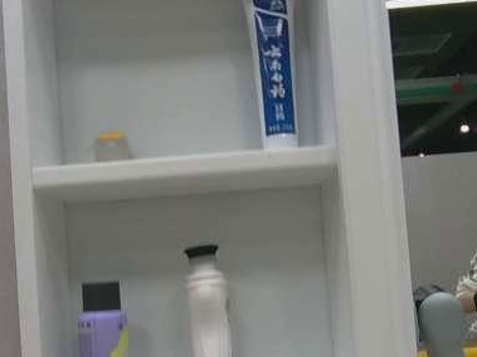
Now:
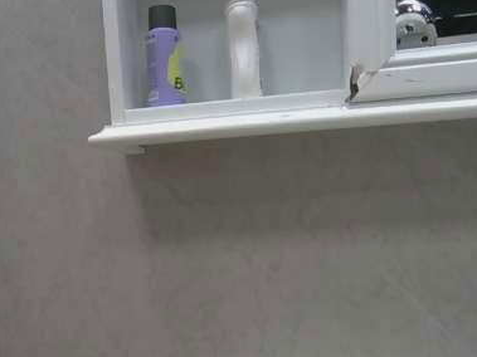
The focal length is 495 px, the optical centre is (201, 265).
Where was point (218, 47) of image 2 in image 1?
[173, 311]
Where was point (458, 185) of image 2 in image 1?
out of view
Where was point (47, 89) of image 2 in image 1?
out of view
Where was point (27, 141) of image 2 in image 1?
out of view
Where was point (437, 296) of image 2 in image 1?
out of view
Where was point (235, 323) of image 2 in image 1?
out of view
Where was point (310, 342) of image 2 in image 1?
out of view
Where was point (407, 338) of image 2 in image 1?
out of view
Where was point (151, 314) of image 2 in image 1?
out of view
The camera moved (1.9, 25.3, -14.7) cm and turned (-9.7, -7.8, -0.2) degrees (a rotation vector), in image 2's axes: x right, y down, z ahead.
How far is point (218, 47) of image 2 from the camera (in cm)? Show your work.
Same point in image 1: (173, 311)
Lens distortion: small
Corrected for the turn = (173, 311) rotated by (9.7, 7.8, 0.2) degrees = (241, 227)
Parallax in y = 227 - 47 = 180 px
Pixels from centre = 227 - 265 = -38 px
Depth = (focal length * move down - pixels from centre * move ahead) / parallax = (495 * 25.3 - (-38) * (-14.7)) / 180 = (12523.5 - 558.6) / 180 = 11964.9 / 180 = 66.5 cm
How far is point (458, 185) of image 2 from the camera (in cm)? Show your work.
Same point in image 1: out of view, so can't triangulate
Depth by eye ≈ 61.5 cm
